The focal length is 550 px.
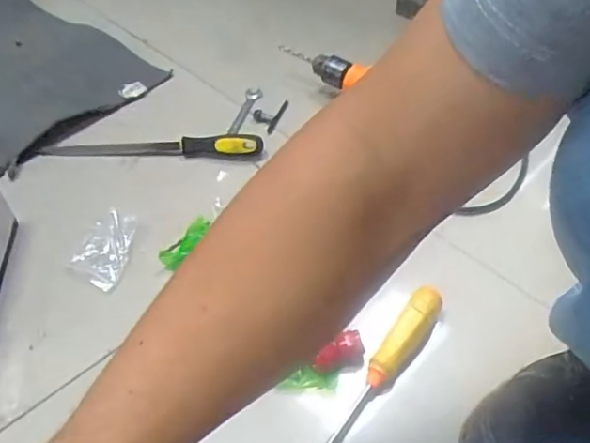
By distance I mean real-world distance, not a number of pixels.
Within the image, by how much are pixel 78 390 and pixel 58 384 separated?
23mm

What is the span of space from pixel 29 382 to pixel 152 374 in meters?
0.340

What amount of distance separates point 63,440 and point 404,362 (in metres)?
0.330

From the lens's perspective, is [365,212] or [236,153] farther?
[236,153]

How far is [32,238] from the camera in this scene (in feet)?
2.106

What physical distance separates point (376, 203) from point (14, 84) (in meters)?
0.815

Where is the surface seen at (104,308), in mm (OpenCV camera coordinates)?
(-201, 92, 577)

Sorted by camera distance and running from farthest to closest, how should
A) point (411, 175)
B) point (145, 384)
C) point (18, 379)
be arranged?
point (18, 379), point (145, 384), point (411, 175)

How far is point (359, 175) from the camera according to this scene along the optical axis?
231mm

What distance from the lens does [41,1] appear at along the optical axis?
101.8cm

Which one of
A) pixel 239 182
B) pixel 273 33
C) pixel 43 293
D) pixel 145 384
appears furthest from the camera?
pixel 273 33

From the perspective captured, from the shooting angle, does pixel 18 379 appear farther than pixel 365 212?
Yes

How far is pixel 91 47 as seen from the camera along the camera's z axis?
870 mm

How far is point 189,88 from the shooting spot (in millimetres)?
839

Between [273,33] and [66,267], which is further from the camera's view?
[273,33]

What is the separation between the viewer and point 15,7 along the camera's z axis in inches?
38.39

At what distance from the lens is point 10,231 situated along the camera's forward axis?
611 millimetres

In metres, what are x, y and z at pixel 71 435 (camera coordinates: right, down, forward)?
(-0.103, 0.099, 0.253)

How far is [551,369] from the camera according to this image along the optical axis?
46.4 centimetres

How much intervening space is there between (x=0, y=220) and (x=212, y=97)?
1.207ft

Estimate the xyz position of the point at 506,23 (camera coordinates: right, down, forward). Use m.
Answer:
(0.068, -0.064, 0.177)

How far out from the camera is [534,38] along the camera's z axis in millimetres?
173
